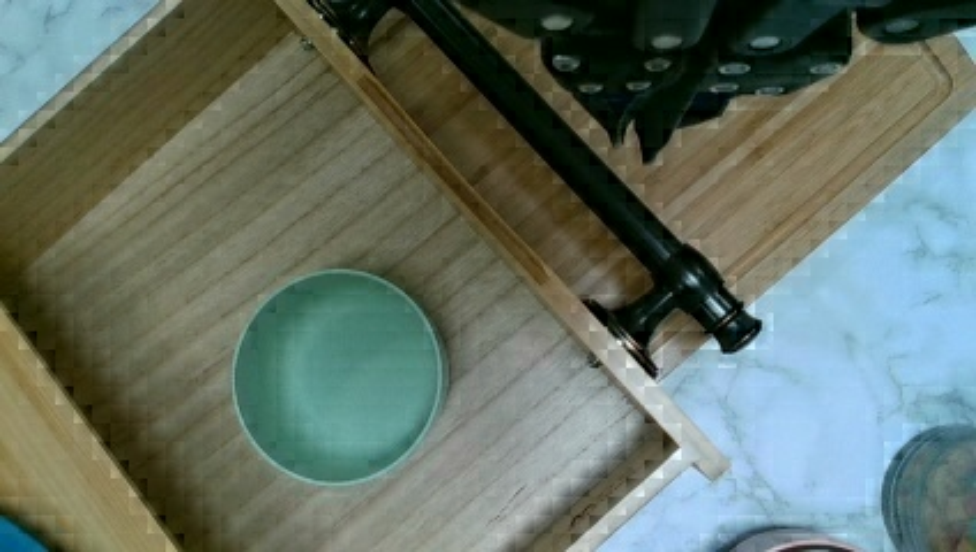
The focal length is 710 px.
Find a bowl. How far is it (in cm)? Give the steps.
Location: (339, 376)
Edge pixels: (270, 461), (403, 294)
Apparent span = √((403 - 270)² + (461 - 294)²) = 213 px
Actual span ≈ 11.6 cm
Distance = focal length · actual span / apparent span = 710 · 11.6 / 213 = 38.7 cm
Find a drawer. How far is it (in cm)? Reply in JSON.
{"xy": [139, 208], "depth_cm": 44.5}
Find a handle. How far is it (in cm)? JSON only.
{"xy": [576, 173], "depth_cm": 36.7}
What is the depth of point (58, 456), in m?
0.329
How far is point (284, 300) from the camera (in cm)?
38.8
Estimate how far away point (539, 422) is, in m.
0.409
